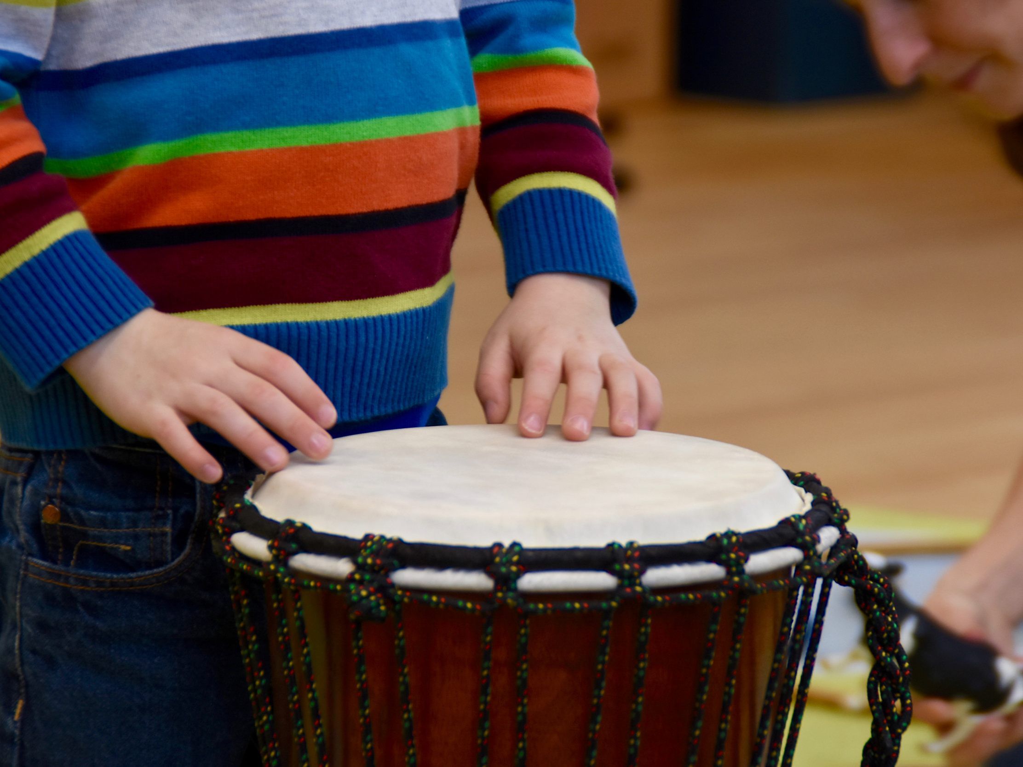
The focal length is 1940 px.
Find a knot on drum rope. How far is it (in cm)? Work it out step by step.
Location: (371, 579)
Endpoints: (362, 620), (380, 535)
Apparent span = √((380 - 362)² + (620 - 535)²) = 87 px
Physical span ≈ 3.4 cm
Depth = focal length × physical span / apparent span = 1940 × 3.4 / 87 = 75.8 cm
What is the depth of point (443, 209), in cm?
94.9
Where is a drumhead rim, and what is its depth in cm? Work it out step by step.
Location: (529, 558)
Endpoints: (238, 528), (831, 523)
Apparent span = √((831 - 238)² + (528 - 523)²) = 593 px
Physical span ≈ 23.3 cm
Depth = focal length × physical span / apparent span = 1940 × 23.3 / 593 = 76.2 cm
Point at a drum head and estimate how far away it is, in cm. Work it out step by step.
Location: (529, 487)
Endpoints: (255, 487), (803, 495)
Apparent span = √((803 - 255)² + (495 - 487)²) = 548 px
Physical span ≈ 22.4 cm
Depth = focal length × physical span / apparent span = 1940 × 22.4 / 548 = 79.3 cm
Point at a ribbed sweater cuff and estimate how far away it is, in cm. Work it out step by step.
Location: (566, 243)
Endpoints: (502, 207), (634, 289)
Apparent span = √((634 - 502)² + (289 - 207)²) = 155 px
Physical span ≈ 7.6 cm
Depth = focal length × physical span / apparent span = 1940 × 7.6 / 155 = 95.1 cm
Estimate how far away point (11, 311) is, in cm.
82.5
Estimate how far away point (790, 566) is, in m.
0.787
